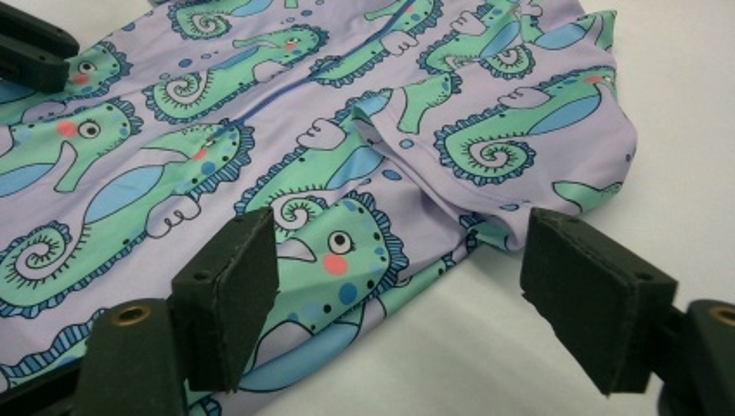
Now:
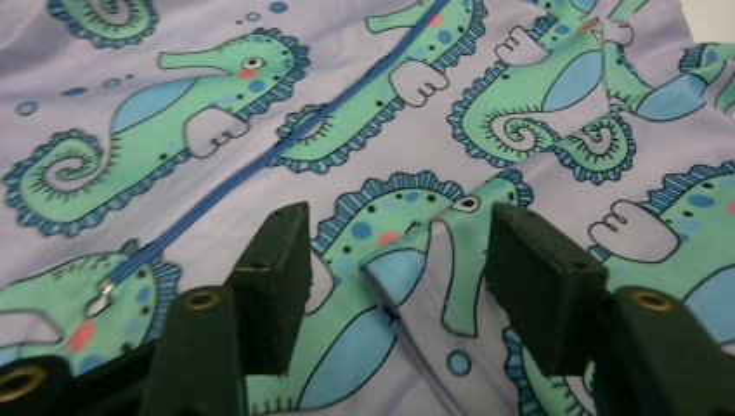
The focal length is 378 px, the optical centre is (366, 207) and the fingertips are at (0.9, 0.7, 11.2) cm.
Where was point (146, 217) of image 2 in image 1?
[233, 109]
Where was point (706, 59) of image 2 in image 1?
[585, 18]
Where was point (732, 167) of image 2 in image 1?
[595, 69]
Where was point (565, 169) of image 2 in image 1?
[485, 70]
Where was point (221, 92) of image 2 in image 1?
[274, 54]
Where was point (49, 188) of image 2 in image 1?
[173, 101]
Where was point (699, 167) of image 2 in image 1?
[575, 70]
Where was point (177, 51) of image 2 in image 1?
[244, 38]
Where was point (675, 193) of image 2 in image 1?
[556, 81]
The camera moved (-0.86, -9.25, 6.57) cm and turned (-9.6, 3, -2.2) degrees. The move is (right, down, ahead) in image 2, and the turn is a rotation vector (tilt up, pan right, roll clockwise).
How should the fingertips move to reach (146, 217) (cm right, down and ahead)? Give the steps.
Match in image 1: (233, 109)
Lens distortion: small
With the camera's turn undone = (233, 109) rotated by (9.6, -3, 2.2) degrees = (207, 29)
Parallax in y = 29 - 217 = -188 px
Pixels from centre = 29 - 207 = -178 px
Depth = (focal length * move down - pixels from centre * move ahead) / parallax = (378 * (-9.25) - (-178) * 6.57) / (-188) = (-3496.5 - (-1169.46)) / (-188) = -2327.04 / (-188) = 12.4 cm
Right of the camera = (x - centre x) * depth / focal length = (146 - 366) * 12.4 / 378 = -7.2 cm
Down from the camera = (y - centre y) * depth / focal length = (217 - 207) * 12.4 / 378 = 0.3 cm
From the fingertips = (right, down, depth) - fingertips = (-7.2, 0.3, 12.4) - (0.9, 0.7, 11.2) = (-8.1, -0.4, 1.2) cm
Is that point where the fingertips would close? no
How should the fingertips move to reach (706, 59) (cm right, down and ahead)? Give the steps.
Match in image 1: (585, 18)
Lens distortion: small
With the camera's turn undone = (585, 18) rotated by (9.6, -3, 2.2) degrees = (589, -52)
Parallax in x = 589 - 706 = -117 px
Pixels from centre = 589 - 366 = 223 px
Depth = (focal length * move right - pixels from centre * move ahead) / parallax = (378 * (-0.86) - 223 * 6.57) / (-117) = (-325.08 - 1465.11) / (-117) = -1790.19 / (-117) = 15.3 cm
Right of the camera = (x - centre x) * depth / focal length = (706 - 366) * 15.3 / 378 = 13.8 cm
Down from the camera = (y - centre y) * depth / focal length = (59 - 207) * 15.3 / 378 = -6.0 cm
From the fingertips = (right, down, depth) - fingertips = (13.8, -6.0, 15.3) - (0.9, 0.7, 11.2) = (12.9, -6.7, 4.1) cm
Is that point where the fingertips would close? no
